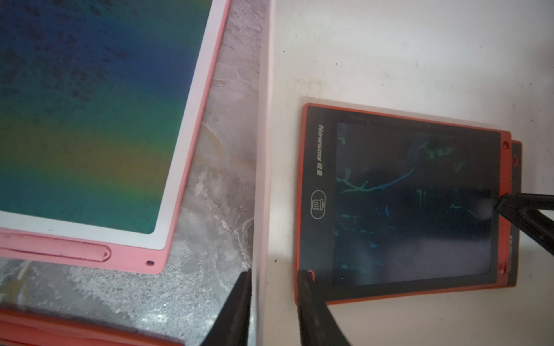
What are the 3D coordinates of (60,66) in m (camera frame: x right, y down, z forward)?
(-0.131, -0.059, 0.119)

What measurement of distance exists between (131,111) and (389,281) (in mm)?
231

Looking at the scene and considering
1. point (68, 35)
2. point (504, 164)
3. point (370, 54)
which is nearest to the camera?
point (68, 35)

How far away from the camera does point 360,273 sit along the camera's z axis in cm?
15.8

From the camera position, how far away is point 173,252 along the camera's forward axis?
13.7 centimetres

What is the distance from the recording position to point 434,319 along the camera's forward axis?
18.3 cm

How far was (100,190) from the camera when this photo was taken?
123 millimetres

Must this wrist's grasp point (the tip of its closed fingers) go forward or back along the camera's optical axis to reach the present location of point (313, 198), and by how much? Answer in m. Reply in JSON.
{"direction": "forward", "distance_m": 0.053}

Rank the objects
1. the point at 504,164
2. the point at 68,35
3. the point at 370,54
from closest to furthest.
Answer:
1. the point at 68,35
2. the point at 370,54
3. the point at 504,164

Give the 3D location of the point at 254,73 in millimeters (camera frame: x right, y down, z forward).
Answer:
(-15, -70, 150)

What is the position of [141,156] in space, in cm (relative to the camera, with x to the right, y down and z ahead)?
(-8.8, -0.8, 12.8)

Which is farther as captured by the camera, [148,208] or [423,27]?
[423,27]

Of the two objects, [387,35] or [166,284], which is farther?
[387,35]

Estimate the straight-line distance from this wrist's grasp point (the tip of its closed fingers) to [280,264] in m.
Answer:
0.057

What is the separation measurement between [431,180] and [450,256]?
0.230 feet

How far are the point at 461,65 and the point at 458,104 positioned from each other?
0.035 m

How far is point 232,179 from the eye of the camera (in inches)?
5.76

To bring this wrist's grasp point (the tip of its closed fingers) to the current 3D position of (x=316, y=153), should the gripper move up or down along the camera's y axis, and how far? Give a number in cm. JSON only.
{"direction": "up", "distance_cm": 6.2}

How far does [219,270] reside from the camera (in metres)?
0.144

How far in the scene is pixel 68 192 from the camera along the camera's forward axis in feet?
0.390

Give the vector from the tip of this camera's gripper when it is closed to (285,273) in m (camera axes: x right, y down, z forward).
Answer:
(0.008, 0.025, 0.055)

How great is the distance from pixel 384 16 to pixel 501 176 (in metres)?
0.187

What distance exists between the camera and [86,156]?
12.1cm

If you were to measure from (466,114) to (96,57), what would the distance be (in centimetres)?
31.4

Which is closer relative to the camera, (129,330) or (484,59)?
(129,330)

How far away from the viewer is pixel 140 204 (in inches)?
5.04

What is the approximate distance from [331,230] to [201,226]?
0.322 ft
